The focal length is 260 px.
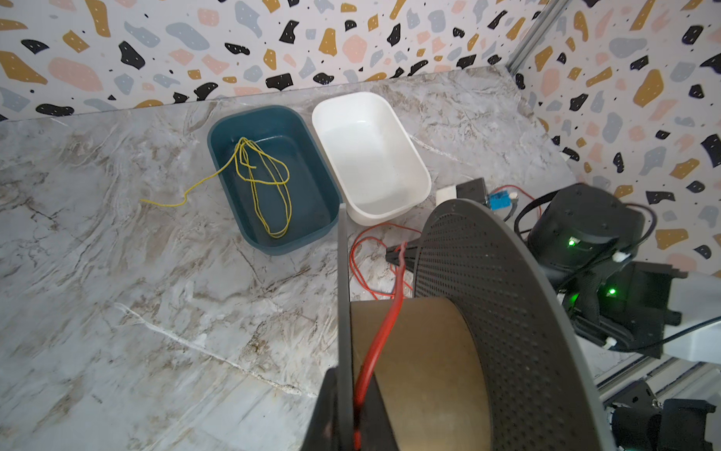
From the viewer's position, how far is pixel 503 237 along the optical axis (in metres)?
0.109

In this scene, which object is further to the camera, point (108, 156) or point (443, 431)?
point (108, 156)

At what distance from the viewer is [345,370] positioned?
0.240 ft

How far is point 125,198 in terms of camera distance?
0.424m

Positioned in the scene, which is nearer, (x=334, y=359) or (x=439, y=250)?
(x=439, y=250)

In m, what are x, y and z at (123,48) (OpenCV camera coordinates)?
(-0.382, -0.266, 0.423)

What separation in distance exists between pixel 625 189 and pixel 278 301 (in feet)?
2.642

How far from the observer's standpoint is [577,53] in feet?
2.175

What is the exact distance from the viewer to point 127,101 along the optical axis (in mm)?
491

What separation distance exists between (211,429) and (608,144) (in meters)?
0.949

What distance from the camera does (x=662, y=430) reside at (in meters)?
0.363

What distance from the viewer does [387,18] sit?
1.815 ft

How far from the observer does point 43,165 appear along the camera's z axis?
418 mm

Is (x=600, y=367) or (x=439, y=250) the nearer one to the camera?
(x=439, y=250)

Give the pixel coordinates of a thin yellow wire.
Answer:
[244, 145]

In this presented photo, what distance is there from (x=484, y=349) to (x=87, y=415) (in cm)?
48.5

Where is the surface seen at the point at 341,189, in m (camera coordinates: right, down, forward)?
(-0.033, -0.055, 0.439)

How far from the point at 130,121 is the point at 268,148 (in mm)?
250
